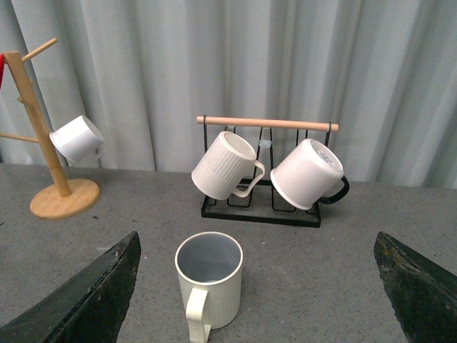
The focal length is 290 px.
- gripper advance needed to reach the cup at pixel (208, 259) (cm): 21.2
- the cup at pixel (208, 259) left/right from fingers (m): 0.037 left
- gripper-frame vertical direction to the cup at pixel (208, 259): down
